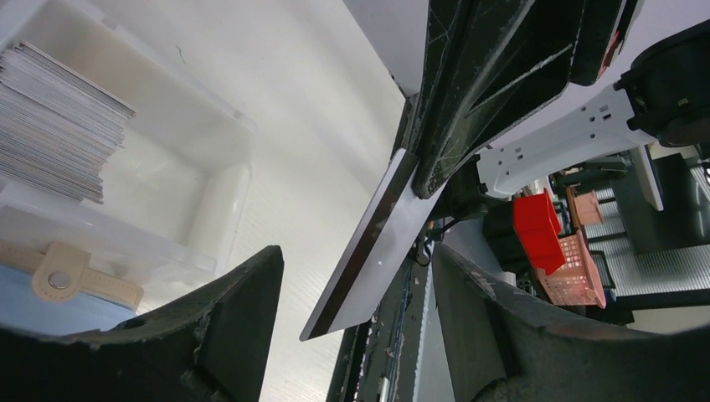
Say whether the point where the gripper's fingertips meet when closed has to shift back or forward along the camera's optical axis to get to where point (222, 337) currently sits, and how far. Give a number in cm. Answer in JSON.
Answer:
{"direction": "back", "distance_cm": 7.2}

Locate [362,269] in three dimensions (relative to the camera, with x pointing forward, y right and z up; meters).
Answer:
(0.142, 0.001, -0.026)

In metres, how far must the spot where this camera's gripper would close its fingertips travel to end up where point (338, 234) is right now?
0.30

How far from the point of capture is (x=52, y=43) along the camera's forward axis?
0.604ft

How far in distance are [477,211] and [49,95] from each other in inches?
19.21

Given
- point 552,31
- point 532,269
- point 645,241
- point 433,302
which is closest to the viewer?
point 552,31

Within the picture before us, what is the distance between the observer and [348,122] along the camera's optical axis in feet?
1.74

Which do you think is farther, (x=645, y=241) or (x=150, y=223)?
(x=645, y=241)

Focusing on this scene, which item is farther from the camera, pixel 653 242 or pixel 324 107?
pixel 653 242

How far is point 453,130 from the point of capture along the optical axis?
5.14 inches

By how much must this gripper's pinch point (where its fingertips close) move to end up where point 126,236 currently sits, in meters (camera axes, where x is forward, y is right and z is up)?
(0.036, -0.119, 0.001)

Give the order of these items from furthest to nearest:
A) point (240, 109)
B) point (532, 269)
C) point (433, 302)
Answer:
point (532, 269) > point (433, 302) > point (240, 109)

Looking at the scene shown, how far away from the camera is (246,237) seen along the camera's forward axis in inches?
13.17

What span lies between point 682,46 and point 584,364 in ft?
1.40

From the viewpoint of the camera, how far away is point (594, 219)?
344.6 centimetres

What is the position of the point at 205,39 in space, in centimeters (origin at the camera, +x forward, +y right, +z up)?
(35.6, -15.4, 16.1)

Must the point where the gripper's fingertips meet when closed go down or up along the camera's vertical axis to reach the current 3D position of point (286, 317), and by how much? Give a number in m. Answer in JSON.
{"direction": "down", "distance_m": 0.093}

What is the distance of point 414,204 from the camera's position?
0.15 metres

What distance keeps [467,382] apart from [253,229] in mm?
283

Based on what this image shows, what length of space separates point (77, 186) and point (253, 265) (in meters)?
0.12

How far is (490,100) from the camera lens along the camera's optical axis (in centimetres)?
14.0

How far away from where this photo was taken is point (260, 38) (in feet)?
1.38

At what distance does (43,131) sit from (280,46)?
327mm

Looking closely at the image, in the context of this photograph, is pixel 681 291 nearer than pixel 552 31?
No

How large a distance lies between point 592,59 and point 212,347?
0.534ft

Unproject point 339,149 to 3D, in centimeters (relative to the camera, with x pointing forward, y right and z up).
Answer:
(49.3, -2.9, 7.2)

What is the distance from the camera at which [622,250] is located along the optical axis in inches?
134.04
